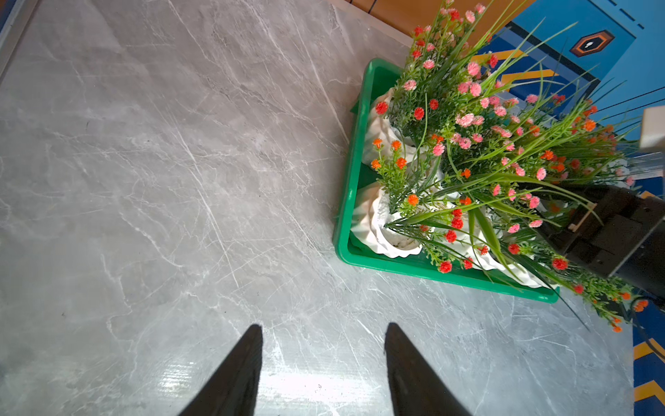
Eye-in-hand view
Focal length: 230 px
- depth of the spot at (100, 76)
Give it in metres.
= 0.259
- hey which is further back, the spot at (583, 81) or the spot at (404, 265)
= spot at (583, 81)
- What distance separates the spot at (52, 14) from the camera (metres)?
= 0.251
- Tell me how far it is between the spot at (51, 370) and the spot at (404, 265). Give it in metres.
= 0.368
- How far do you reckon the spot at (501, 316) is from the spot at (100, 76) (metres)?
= 0.650
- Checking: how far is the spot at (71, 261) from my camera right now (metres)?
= 0.235
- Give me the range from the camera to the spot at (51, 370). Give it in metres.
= 0.222
